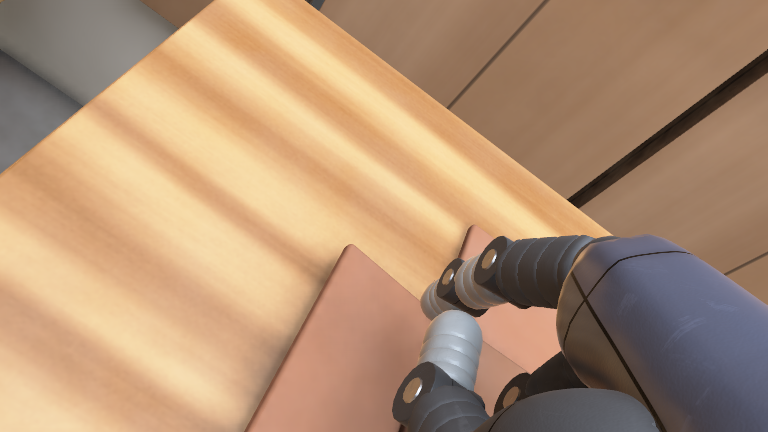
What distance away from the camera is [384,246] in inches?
10.96

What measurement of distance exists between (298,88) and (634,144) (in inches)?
22.55

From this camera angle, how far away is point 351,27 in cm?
78.8

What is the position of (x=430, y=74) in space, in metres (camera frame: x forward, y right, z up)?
(0.795, 0.057, 0.174)

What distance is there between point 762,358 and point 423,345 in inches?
3.82

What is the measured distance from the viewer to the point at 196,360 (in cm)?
21.1

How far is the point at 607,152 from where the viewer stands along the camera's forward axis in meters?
0.784

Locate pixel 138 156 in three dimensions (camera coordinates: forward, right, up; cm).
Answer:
(23.9, -9.1, 2.2)

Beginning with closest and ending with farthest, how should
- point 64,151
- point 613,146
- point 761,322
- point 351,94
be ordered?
point 761,322 → point 64,151 → point 351,94 → point 613,146

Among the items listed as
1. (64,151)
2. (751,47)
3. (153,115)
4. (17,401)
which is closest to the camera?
(17,401)

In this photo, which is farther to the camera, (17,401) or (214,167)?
(214,167)

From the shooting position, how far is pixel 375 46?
0.795m

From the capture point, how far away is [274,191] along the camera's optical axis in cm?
26.3

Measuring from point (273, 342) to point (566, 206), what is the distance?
0.203m

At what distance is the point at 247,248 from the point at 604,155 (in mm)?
638

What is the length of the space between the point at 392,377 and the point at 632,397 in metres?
0.146

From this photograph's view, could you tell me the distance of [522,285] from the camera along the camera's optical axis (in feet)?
0.533

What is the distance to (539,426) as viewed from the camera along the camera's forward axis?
0.101 meters

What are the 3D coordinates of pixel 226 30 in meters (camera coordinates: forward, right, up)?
(0.297, -0.073, 0.086)

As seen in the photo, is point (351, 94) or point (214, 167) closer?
point (214, 167)

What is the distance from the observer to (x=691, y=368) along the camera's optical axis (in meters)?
0.091

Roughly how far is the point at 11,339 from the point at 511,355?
0.186 meters

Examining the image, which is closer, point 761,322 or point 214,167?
point 761,322
